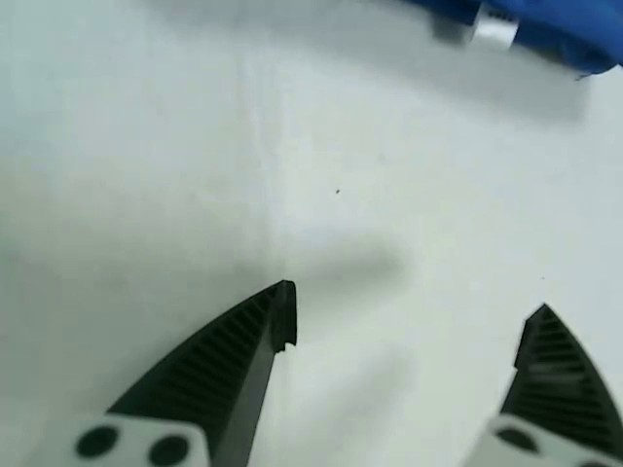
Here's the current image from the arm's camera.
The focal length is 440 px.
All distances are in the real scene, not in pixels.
The distance separating the point at (522, 110) and the point at (371, 141) is roughly 5.8 cm.
The point at (169, 443) appears at a camera distance of 7.1 cm.
For the point at (13, 441) versus the point at (522, 110), closer to the camera is the point at (13, 441).
The point at (564, 65) appears at a camera distance of 15.8 cm.
